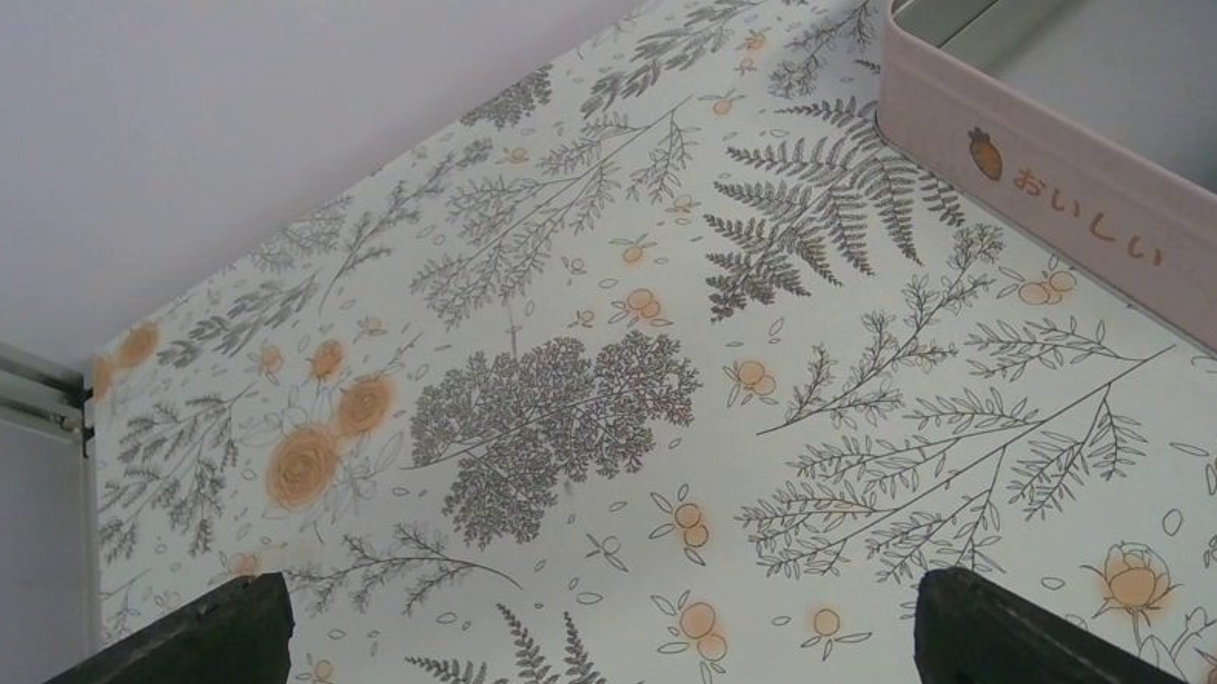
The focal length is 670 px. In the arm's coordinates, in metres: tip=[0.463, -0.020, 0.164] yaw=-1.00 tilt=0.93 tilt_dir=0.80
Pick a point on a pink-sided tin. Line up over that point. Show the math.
Pink-sided tin: pixel (1120, 214)
Going straight down, the gripper lands at: (737, 658)
Error right in the image ≈ 0.137 m
Error up in the image ≈ 0.122 m
Image right, in the arm's axes = (cos(yaw), sin(yaw)) = (cos(-1.00), sin(-1.00)) = (0.540, -0.841)
Image up, in the arm's axes = (-sin(yaw), cos(yaw)) = (0.841, 0.540)
Move = error right · image right + error up · image up = 0.137 · (0.540, -0.841) + 0.122 · (0.841, 0.540) = (0.177, -0.049) m
Goal = tip + move = (0.463, -0.020) + (0.177, -0.049) = (0.640, -0.069) m
Length of the move = √(0.177² + (-0.049)²) = 0.184 m
Lined up before moving (within 0.02 m)? 0.184 ≥ 0.02, so no
